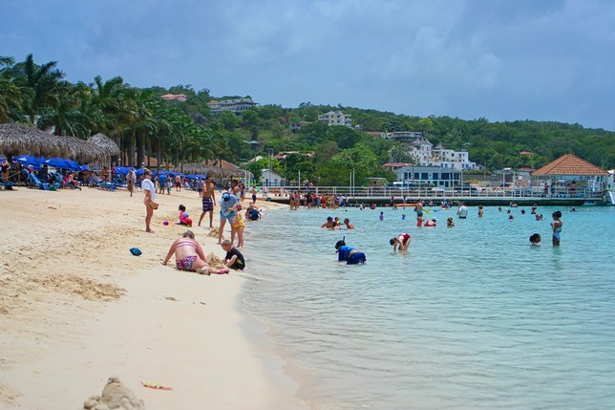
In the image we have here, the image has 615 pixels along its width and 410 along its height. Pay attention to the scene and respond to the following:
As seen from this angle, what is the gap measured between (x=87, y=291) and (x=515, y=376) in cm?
514

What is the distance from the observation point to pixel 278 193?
74497mm

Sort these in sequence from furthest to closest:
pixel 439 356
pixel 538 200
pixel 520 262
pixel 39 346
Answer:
pixel 538 200, pixel 520 262, pixel 439 356, pixel 39 346

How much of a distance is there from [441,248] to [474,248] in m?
1.19

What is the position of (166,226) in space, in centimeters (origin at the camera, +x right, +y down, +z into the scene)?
(-444, 67, 2365)

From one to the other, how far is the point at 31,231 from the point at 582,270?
495 inches

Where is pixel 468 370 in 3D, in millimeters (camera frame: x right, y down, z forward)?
(1671, 1717, 7588)

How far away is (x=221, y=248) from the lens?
19036 millimetres

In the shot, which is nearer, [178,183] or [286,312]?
[286,312]

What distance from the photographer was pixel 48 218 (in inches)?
762

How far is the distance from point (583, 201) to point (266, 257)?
65.1 metres

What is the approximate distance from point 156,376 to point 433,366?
300 cm

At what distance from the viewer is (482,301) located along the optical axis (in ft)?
40.8

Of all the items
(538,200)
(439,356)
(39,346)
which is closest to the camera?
(39,346)

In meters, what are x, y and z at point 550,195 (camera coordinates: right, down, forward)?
(25.85, -1.02, 77.29)

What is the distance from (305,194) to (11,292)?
62069 mm

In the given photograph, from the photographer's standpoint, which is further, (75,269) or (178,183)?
(178,183)

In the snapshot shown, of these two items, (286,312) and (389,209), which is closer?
(286,312)

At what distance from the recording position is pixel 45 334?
6.80 metres

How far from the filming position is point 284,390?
6.70m

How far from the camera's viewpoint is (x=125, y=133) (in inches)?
2644

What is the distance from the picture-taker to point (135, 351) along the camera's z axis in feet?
22.8

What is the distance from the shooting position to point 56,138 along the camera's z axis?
41147 mm
